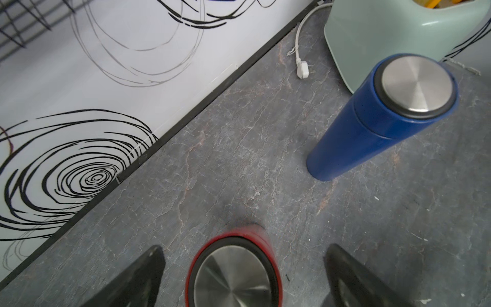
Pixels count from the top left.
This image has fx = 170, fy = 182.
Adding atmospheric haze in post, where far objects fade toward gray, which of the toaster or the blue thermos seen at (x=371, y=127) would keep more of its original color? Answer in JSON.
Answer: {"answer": "the blue thermos"}
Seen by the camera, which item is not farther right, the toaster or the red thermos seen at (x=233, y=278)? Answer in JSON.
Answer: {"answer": "the red thermos"}
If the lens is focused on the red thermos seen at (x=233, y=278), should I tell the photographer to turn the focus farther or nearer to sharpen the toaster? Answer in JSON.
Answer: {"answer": "farther"}
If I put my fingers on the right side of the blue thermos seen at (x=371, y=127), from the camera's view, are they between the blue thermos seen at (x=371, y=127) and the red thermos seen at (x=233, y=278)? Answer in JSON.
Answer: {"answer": "no"}
